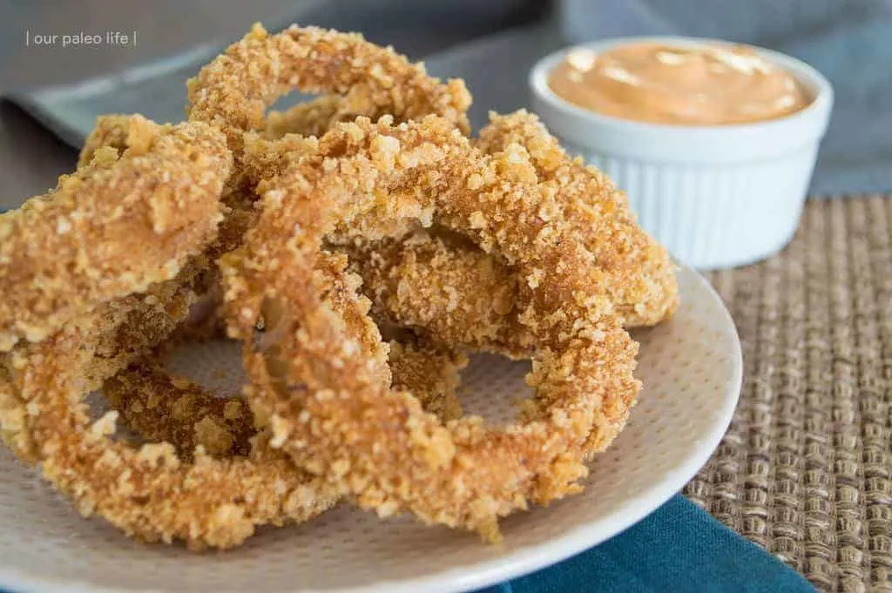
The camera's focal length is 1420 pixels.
Need to know how long the dipping sauce at x=679, y=84 is before moving on.
Answer:
Approx. 7.7 centimeters
how wide would u say the white ramekin at x=701, y=165 is
Answer:
Approx. 8.4 centimeters
Between the breaded onion ring at x=396, y=421 and the dipping sauce at x=679, y=84, which is nearer the lens?
Answer:
The breaded onion ring
Estimate the distance that separates the dipping sauce at x=679, y=84 and the white ramekin at x=701, y=165.
Answer:
Approx. 2.7 centimeters
In the real world, how wide is the breaded onion ring at x=396, y=421?
Answer:
Approx. 8.8 centimeters
